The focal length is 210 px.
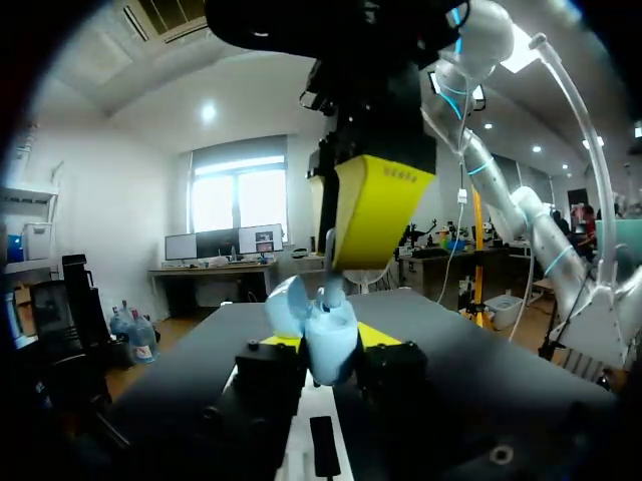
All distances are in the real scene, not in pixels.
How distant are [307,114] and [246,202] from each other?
148.4cm

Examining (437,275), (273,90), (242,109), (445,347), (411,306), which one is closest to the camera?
(445,347)

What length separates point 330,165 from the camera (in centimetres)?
8.8

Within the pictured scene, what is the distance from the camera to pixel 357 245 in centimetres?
6.4

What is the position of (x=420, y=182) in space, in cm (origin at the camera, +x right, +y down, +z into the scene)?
(2.6, -1.8, 5.5)

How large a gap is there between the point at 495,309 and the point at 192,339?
6.236ft

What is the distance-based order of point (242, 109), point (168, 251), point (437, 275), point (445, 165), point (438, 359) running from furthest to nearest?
point (445, 165) → point (168, 251) → point (242, 109) → point (437, 275) → point (438, 359)

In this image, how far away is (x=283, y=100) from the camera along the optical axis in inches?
78.19

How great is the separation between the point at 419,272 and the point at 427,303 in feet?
3.420

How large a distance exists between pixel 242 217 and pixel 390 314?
108.38 inches

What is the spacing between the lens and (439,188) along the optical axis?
288.6 cm

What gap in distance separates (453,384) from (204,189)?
3.469 meters

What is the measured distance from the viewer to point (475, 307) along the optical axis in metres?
0.828

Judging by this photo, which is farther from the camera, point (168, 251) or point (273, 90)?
point (168, 251)

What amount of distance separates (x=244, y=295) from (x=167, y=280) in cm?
138.0

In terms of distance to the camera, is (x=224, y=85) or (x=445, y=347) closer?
(x=445, y=347)

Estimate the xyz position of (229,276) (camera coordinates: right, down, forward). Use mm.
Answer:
(-1383, 426, 2635)

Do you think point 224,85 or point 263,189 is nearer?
point 224,85

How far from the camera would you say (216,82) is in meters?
1.429

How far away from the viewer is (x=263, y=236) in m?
2.449

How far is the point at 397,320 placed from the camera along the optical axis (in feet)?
1.530

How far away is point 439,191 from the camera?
113.56 inches

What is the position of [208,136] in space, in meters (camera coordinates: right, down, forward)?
(-1.720, -1.525, 2.321)
